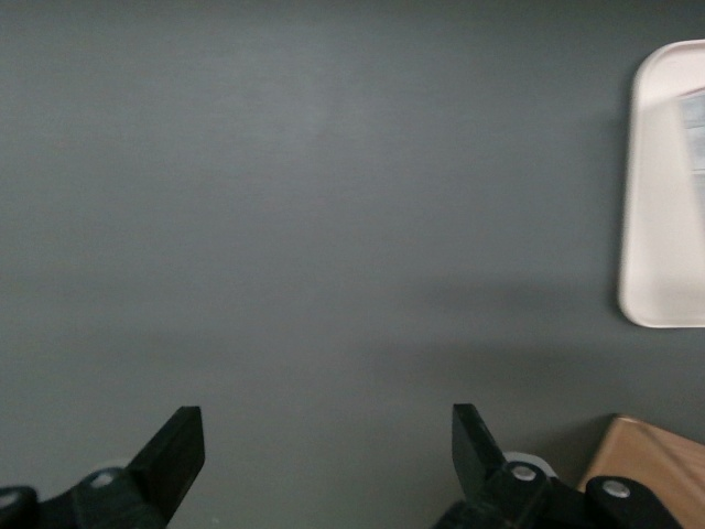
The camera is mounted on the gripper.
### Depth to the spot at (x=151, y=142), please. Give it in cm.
About 45.8cm

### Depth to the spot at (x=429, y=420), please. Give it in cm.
About 48.3cm

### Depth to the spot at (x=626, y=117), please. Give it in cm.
About 40.2cm

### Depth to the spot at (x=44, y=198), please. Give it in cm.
About 48.4cm

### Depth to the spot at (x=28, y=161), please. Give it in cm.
About 47.7cm

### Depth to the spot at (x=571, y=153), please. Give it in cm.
About 41.4cm

